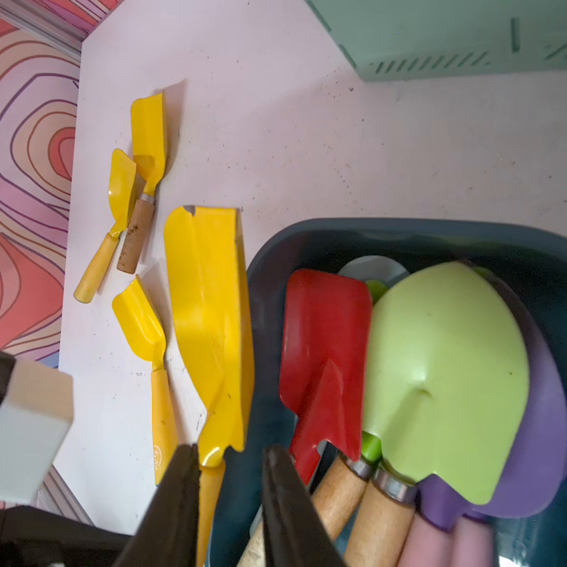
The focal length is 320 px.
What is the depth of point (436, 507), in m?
0.152
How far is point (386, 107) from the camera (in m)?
0.206
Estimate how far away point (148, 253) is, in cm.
39.5
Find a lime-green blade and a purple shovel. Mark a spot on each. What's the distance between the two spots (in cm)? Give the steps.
Lime-green blade: pixel (448, 363), depth ≈ 14.4 cm
Purple shovel: pixel (536, 467), depth ≈ 13.1 cm
Gap in the image plane ≈ 4.6 cm
Depth gap = 14.4 - 13.1 = 1.3 cm
Straight-line distance = √(gap in the image plane² + depth gap²) = √(4.6² + 1.3²) = 4.8 cm
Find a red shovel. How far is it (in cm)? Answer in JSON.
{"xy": [328, 300], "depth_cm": 18.3}
